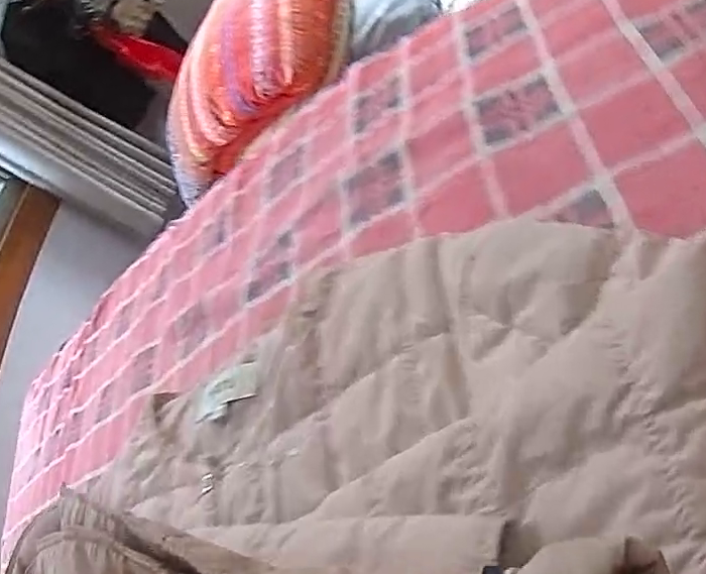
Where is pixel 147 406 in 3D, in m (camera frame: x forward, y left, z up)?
(0.410, 0.145, -0.072)

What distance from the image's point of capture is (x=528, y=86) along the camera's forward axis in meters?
0.297

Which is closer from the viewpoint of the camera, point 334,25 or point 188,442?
point 188,442

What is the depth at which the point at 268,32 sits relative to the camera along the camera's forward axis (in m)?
1.215

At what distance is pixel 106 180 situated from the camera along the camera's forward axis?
1873 mm

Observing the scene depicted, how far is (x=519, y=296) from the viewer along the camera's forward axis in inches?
8.02

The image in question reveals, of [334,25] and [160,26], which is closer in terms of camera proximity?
[334,25]

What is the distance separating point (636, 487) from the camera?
14.1cm

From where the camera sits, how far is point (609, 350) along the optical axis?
16.5 centimetres

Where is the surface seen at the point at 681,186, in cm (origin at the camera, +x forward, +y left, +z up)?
(20.1, -11.4, 4.2)

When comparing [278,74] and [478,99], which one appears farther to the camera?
[278,74]

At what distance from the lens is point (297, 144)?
0.465m

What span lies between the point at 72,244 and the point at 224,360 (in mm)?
1702

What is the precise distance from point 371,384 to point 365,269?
0.187ft

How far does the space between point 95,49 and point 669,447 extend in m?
2.319

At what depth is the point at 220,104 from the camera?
4.042 ft

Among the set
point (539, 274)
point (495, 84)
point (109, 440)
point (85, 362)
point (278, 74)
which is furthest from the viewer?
point (278, 74)

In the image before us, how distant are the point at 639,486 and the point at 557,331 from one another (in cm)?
6.1

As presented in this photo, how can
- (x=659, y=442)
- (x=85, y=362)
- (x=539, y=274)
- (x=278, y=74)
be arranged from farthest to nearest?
1. (x=278, y=74)
2. (x=85, y=362)
3. (x=539, y=274)
4. (x=659, y=442)

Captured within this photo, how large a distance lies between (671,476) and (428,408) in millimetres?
96

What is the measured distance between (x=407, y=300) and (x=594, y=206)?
0.081 metres

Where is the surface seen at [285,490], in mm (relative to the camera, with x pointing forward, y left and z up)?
(258, 31, -85)

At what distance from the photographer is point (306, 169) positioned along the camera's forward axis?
0.431m
